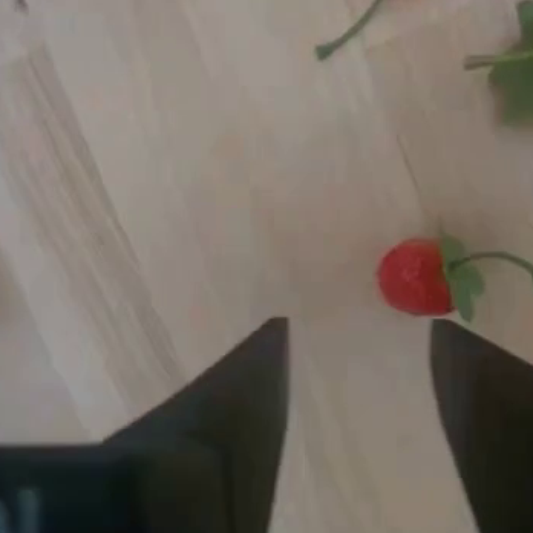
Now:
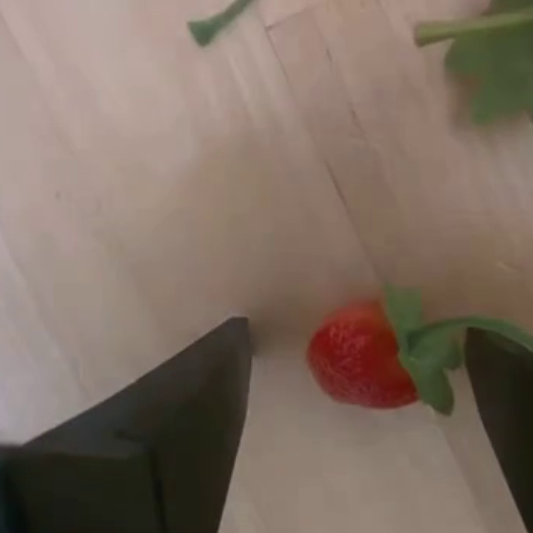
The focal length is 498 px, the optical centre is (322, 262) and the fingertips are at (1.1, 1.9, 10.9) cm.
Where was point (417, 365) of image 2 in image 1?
[454, 284]
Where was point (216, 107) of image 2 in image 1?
[327, 103]
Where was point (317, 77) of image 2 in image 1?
[399, 86]
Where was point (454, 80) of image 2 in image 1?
[493, 92]
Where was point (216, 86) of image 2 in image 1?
[328, 89]
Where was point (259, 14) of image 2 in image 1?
[362, 40]
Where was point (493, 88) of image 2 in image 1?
[519, 98]
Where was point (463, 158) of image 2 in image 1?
[497, 145]
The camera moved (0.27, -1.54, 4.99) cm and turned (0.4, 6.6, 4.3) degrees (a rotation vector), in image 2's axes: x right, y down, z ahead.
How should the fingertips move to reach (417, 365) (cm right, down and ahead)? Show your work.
In image 1: (454, 284)
Lens distortion: small
Without the rotation = (454, 284) rotated by (-0.4, -6.6, -4.3) degrees = (396, 279)
Shift in y = 279 - 365 = -86 px
Pixels from centre = 279 - 262 = 17 px
Depth = (focal length · move down - pixels from centre · move ahead) / shift = (498 · (-1.54) - 17 · 4.99) / (-86) = (-766.92 - 84.83) / (-86) = -851.75 / (-86) = 9.9 cm
Right of the camera = (x - centre x) · depth / focal length = (417 - 322) · 9.9 / 498 = 1.9 cm
Down from the camera = (y - centre y) · depth / focal length = (365 - 262) · 9.9 / 498 = 2.0 cm
From the fingertips = (right, down, depth) - fingertips = (1.9, 2.0, 9.9) - (1.1, 1.9, 10.9) = (0.8, 0.1, -1.0) cm
Between the fingers? yes
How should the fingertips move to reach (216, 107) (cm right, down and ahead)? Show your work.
In image 1: (327, 103)
Lens distortion: small
Without the rotation = (327, 103) rotated by (-0.4, -6.6, -4.3) degrees = (258, 108)
Shift in x = 258 - 216 = 42 px
Pixels from centre = 258 - 322 = -64 px
Depth = (focal length · move right - pixels from centre · move ahead) / shift = (498 · 0.27 - (-64) · 4.99) / 42 = (134.46 - (-319.36)) / 42 = 453.82 / 42 = 10.8 cm
Right of the camera = (x - centre x) · depth / focal length = (216 - 322) · 10.8 / 498 = -2.3 cm
Down from the camera = (y - centre y) · depth / focal length = (107 - 262) · 10.8 / 498 = -3.4 cm
From the fingertips = (right, down, depth) - fingertips = (-2.3, -3.4, 10.8) - (1.1, 1.9, 10.9) = (-3.4, -5.3, -0.1) cm
Between the fingers? no
